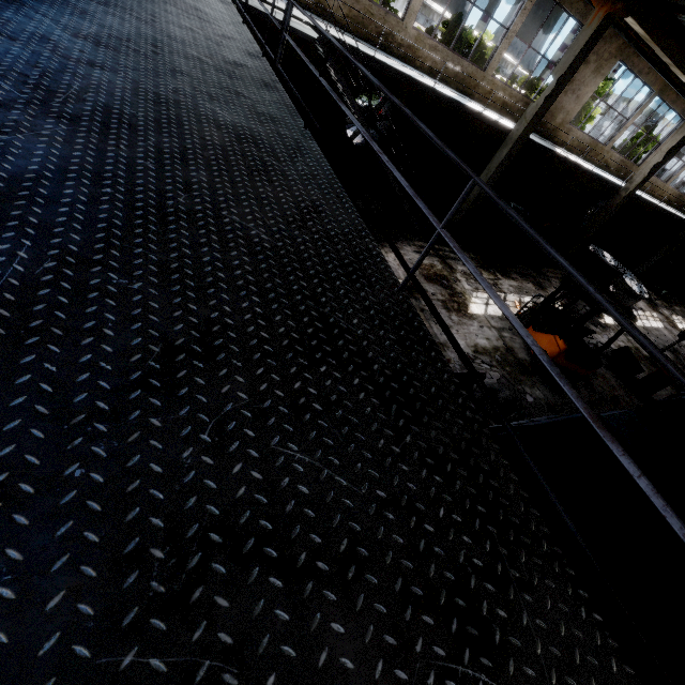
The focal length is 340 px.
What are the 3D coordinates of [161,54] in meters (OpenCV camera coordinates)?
(-1.51, -2.41, 2.86)

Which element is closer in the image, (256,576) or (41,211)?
(256,576)

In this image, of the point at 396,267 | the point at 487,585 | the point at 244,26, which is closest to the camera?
the point at 487,585

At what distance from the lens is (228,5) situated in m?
5.57

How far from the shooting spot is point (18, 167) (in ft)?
4.49

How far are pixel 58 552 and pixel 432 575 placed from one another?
92 centimetres

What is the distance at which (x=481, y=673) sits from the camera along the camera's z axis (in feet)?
2.86

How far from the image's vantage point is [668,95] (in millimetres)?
16906

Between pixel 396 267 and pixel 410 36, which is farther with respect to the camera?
pixel 410 36

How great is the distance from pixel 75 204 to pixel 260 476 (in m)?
1.30

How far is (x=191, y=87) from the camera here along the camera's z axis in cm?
265

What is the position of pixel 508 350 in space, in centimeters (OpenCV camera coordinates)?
(498, 24, 1026)

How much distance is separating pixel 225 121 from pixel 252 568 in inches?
110

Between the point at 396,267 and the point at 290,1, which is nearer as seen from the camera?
the point at 290,1

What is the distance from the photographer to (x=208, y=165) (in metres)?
1.98

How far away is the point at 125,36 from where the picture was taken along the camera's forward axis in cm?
279

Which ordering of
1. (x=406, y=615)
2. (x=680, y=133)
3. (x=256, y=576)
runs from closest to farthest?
1. (x=256, y=576)
2. (x=406, y=615)
3. (x=680, y=133)

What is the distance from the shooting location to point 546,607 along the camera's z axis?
106 cm

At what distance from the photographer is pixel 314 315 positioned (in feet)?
4.94

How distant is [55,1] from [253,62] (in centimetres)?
180

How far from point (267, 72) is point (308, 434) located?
14.4 feet

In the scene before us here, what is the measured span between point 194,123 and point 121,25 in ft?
5.57

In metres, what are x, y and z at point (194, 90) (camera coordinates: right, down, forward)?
(-1.14, -1.94, 2.63)
